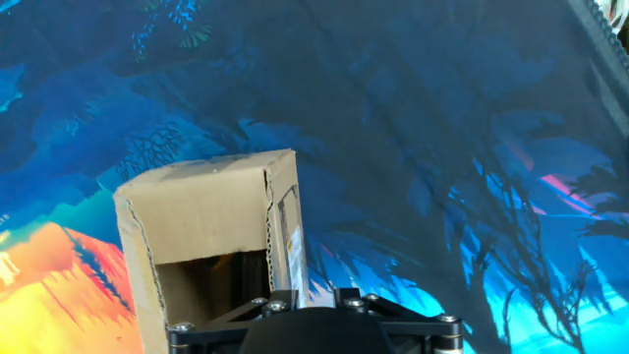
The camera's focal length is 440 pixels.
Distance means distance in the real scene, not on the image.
The point at (53,59) and the point at (372,235) are 36 centimeters apart.
The image puts the point at (39,84) at a depth of 45 centimeters.
The range from the camera to the point at (53,59) is 44 centimeters.
In the comparison between the point at (158,262) and the point at (25,78), the closer to the camera is the point at (158,262).
The point at (172,226) appears at a camera distance of 28 centimeters.
Along the camera's viewing axis, the point at (505,174) is 44 centimeters out.
